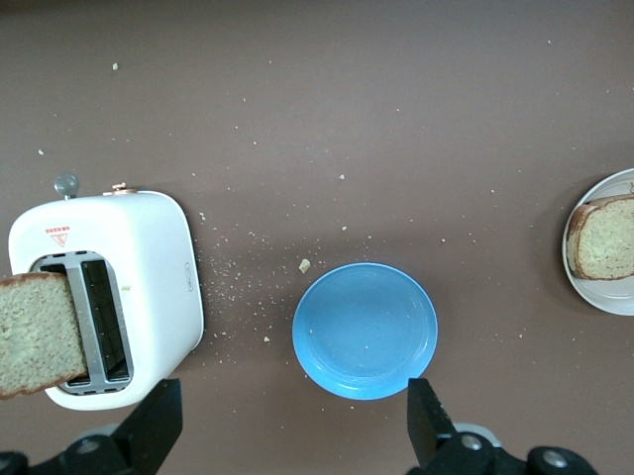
### If this photo were flipped upside down, would the bread slice at pixel (41,340) appear below the toaster at pixel (120,242)? Answer in JSON.
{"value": "no"}

### Right or left: which direction should I push the bread slice at pixel (41,340) to widen its gap from the photo's centre line? Answer in JSON.
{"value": "left"}

### Assuming grippers parked at each side edge of the image and the closer one picks things up, will the left gripper pick up the toaster at pixel (120,242)? Answer in JSON.
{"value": "yes"}

